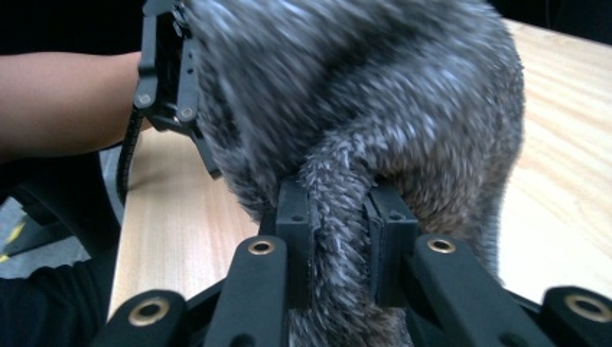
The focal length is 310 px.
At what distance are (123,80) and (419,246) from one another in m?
0.301

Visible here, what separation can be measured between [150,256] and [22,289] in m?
0.151

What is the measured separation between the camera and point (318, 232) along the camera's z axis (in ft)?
0.268

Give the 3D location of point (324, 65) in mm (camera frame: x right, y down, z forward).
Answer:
(5, -27, 79)

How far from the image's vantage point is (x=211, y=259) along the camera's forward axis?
0.253 metres

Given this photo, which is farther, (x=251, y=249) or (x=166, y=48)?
(x=166, y=48)

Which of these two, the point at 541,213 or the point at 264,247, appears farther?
the point at 541,213

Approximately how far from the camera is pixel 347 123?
85 millimetres

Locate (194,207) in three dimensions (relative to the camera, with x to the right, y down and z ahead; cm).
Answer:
(-10.7, 3.3, 30.2)

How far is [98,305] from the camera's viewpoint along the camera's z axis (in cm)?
30.3

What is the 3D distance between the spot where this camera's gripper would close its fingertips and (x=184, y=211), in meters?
0.227

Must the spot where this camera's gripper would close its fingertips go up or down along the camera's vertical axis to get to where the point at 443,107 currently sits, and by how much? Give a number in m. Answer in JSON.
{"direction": "up", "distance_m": 0.024}

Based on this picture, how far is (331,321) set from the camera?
83 millimetres

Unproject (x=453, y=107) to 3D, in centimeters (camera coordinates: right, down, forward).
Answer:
(4.0, -1.8, 8.5)

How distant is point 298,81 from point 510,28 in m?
0.554

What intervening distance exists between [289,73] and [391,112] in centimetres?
2.9

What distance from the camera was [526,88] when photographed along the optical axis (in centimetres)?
35.4

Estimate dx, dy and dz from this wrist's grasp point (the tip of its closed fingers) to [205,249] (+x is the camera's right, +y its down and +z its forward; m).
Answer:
(-0.092, 0.057, 0.149)

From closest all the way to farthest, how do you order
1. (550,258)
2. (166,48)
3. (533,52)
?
(166,48) < (550,258) < (533,52)

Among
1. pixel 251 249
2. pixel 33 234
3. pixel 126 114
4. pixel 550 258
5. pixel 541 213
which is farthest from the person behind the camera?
pixel 33 234

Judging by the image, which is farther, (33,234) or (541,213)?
(33,234)

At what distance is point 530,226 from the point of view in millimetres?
225

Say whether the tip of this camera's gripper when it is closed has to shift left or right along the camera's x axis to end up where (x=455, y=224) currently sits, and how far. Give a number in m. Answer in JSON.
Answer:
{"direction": "right", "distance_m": 0.042}

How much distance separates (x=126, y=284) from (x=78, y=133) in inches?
5.93

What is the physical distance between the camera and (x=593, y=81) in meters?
0.341

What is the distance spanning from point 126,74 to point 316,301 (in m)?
0.285

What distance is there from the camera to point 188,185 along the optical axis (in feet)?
1.078
